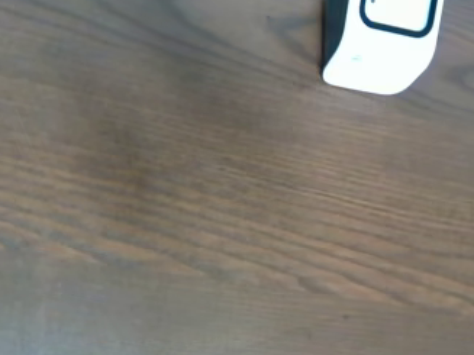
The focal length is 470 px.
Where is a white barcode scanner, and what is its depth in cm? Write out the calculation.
Location: (384, 3)
Opposite edges: (326, 27), (437, 33)
Size in the image = √((437 − 326)² + (33 − 27)²) = 111 px
Physical size ≈ 9.7 cm
Distance = focal length × physical size / size in the image = 470 × 9.7 / 111 = 41.1 cm
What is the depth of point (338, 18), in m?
0.424
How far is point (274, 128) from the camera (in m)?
0.434
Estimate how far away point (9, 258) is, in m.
0.361
